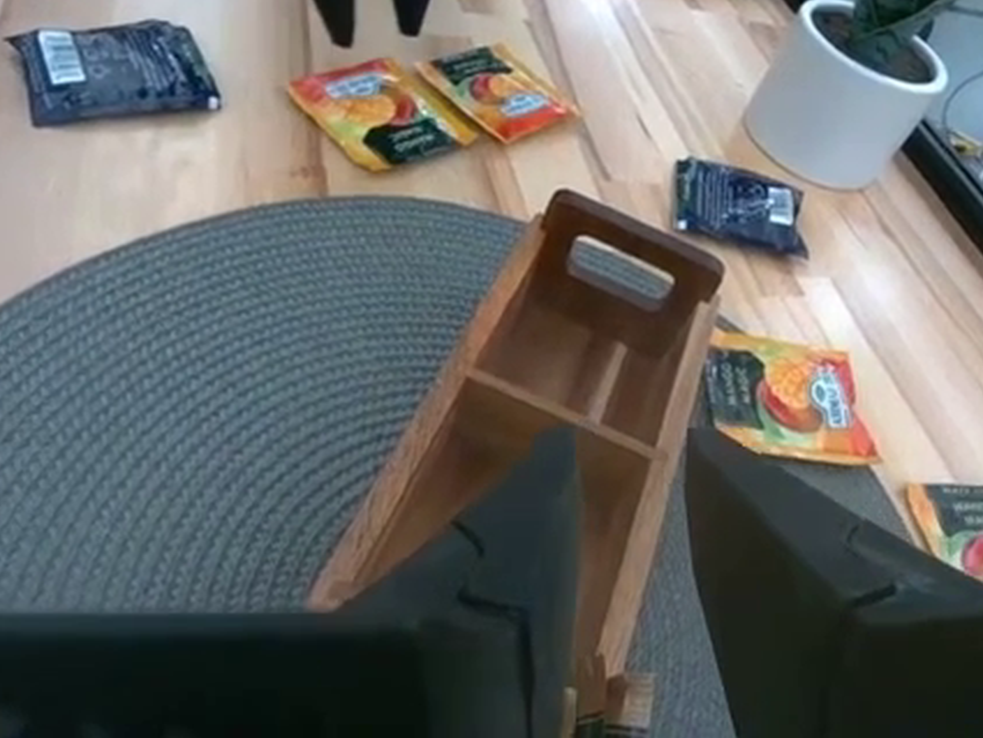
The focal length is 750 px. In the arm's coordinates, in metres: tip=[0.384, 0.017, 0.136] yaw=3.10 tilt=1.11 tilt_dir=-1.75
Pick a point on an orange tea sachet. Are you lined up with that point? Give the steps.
Orange tea sachet: pixel (368, 105)
Where the gripper would land if lowered straight down: (470, 722)
Gap right in the image: about -0.081 m
Gap up in the image: about 0.276 m
Image right, in the arm's axes = (cos(yaw), sin(yaw)) = (cos(3.10), sin(3.10)) = (-0.999, 0.042)
Image up, in the arm's axes = (-sin(yaw), cos(yaw)) = (-0.042, -0.999)
Move = gap right * image right + gap up * image up = -0.081 * (-0.999, 0.042) + 0.276 * (-0.042, -0.999) = (0.069, -0.279) m
New position = tip + move = (0.384, 0.017) + (0.069, -0.279) = (0.453, -0.262) m
Length of the move = sqrt(0.069^2 + (-0.279)^2) = 0.287 m
Lined up (within 0.02 m)? 0.287 >= 0.02, so no
